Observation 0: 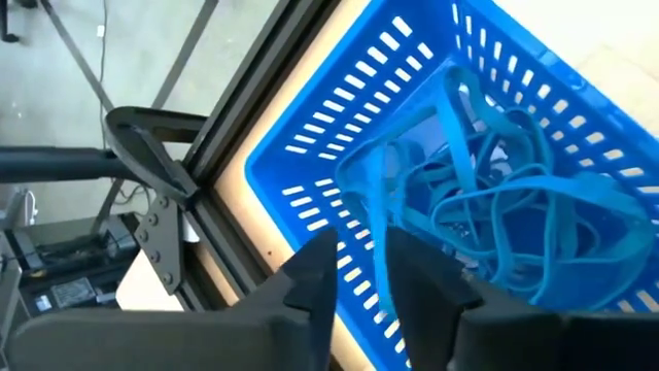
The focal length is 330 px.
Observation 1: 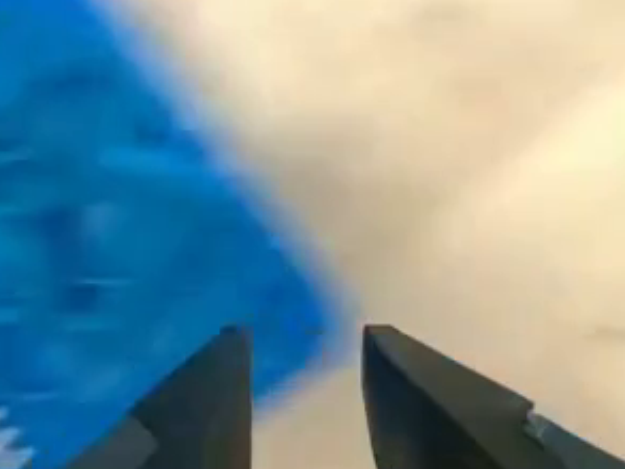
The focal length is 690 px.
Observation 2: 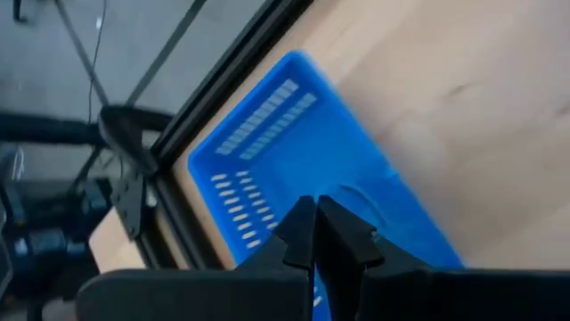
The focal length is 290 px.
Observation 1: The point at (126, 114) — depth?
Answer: 18.6 cm.
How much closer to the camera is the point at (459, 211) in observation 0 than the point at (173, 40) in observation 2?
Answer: 145.3 cm.
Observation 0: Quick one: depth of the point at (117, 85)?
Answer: 193.5 cm.
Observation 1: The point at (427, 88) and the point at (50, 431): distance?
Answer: 14.3 cm.
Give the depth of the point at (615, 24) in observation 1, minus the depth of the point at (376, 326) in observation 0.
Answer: 5.0 cm.
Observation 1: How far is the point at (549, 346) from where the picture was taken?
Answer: 19.5 cm.
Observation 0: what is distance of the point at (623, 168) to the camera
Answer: 10.0 cm.
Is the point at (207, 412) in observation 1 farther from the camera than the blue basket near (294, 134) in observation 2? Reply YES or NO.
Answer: NO.
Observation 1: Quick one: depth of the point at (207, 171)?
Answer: 18.8 cm.
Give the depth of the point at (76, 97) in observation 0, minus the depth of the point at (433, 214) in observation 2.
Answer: 204.6 cm.
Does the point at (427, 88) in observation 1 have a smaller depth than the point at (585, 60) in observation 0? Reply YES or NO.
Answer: NO.
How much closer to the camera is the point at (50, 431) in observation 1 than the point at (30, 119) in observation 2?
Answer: 109.8 cm.
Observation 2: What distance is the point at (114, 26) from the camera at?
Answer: 188.4 cm.
